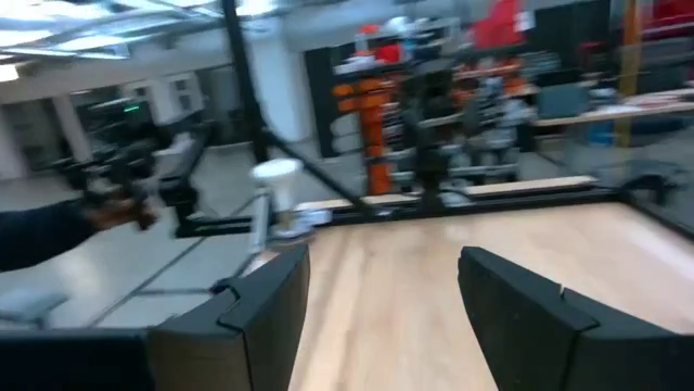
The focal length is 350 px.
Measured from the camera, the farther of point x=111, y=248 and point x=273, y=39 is point x=273, y=39.
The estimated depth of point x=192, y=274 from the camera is 2.54 m.
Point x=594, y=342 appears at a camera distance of 0.05 m.
